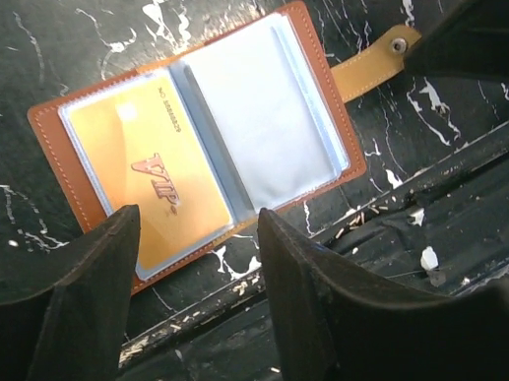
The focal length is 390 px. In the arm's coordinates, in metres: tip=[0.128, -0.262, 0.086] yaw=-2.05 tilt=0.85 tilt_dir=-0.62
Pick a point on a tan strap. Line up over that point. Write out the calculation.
Tan strap: pixel (379, 63)
Where the gripper would land: (182, 202)
Gap right in the picture ≈ 0.114 m
Gap up in the picture ≈ 0.078 m
Picture right, in the arm's axes = (cos(yaw), sin(yaw)) = (cos(-2.05), sin(-2.05)) = (-0.461, -0.887)
Picture up, in the arm's axes = (-sin(yaw), cos(yaw)) = (0.887, -0.461)
Move = gap right * picture right + gap up * picture up = 0.114 * (-0.461, -0.887) + 0.078 * (0.887, -0.461) = (0.017, -0.137) m
Target = tip + move = (0.128, -0.262) + (0.017, -0.137) = (0.145, -0.399) m
Length of the move = sqrt(0.017^2 + (-0.137)^2) = 0.138 m
Lined up to begin with (within 0.02 m)? 0.138 >= 0.02, so no
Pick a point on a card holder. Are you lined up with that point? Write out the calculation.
Card holder: pixel (241, 98)
Where the gripper would land: (182, 202)
Gap right in the picture ≈ 0.030 m
Gap up in the picture ≈ 0.054 m
Picture right, in the arm's axes = (cos(yaw), sin(yaw)) = (cos(-2.05), sin(-2.05)) = (-0.461, -0.887)
Picture up, in the arm's axes = (-sin(yaw), cos(yaw)) = (0.887, -0.461)
Move = gap right * picture right + gap up * picture up = 0.030 * (-0.461, -0.887) + 0.054 * (0.887, -0.461) = (0.034, -0.052) m
Target = tip + move = (0.128, -0.262) + (0.034, -0.052) = (0.162, -0.314) m
Length of the move = sqrt(0.034^2 + (-0.052)^2) = 0.062 m
Lined up (within 0.02 m)? 0.062 >= 0.02, so no
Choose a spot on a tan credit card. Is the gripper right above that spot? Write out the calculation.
Tan credit card: pixel (132, 133)
Where the gripper would land: (182, 202)
Gap right in the picture ≈ -0.026 m
Gap up in the picture ≈ 0.035 m
Picture right, in the arm's axes = (cos(yaw), sin(yaw)) = (cos(-2.05), sin(-2.05)) = (-0.461, -0.887)
Picture up, in the arm's axes = (-sin(yaw), cos(yaw)) = (0.887, -0.461)
Move = gap right * picture right + gap up * picture up = -0.026 * (-0.461, -0.887) + 0.035 * (0.887, -0.461) = (0.043, 0.007) m
Target = tip + move = (0.128, -0.262) + (0.043, 0.007) = (0.171, -0.255) m
Length of the move = sqrt(0.043^2 + 0.007^2) = 0.044 m
Lined up (within 0.02 m)? 0.044 >= 0.02, so no
